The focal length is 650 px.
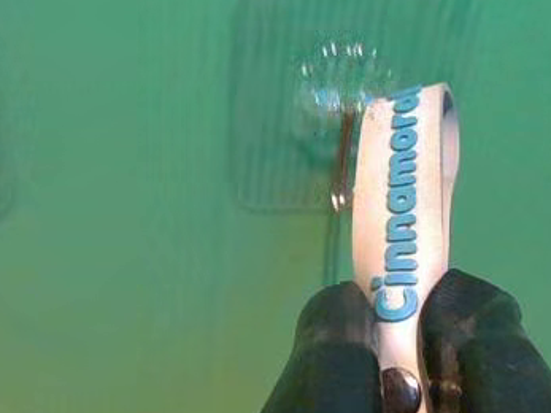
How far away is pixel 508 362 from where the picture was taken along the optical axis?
68 mm

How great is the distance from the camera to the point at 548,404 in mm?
62

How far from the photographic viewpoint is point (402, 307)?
8.7cm

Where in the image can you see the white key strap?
(407,221)

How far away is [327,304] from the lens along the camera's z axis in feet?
0.28

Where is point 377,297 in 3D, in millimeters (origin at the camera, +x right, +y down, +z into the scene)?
(14, 13, 89)

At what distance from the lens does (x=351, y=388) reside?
0.07 meters

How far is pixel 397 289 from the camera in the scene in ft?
0.29

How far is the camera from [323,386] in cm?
6.7

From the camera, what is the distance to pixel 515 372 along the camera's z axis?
66 millimetres

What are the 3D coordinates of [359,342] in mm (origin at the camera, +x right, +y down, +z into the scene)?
(10, 16, 77)
